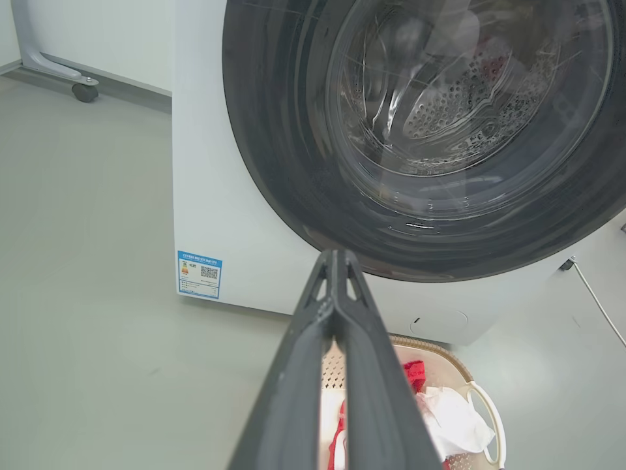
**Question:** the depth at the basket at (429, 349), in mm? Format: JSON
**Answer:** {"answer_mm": 506}

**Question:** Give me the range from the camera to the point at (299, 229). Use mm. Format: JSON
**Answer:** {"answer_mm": 475}

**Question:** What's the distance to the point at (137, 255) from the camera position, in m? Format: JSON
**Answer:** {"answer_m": 0.621}

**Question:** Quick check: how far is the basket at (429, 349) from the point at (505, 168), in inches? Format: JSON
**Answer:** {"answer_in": 11.9}

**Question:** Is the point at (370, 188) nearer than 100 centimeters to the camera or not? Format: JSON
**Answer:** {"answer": true}

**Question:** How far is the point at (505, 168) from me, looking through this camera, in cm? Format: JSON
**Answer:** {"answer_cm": 41.7}

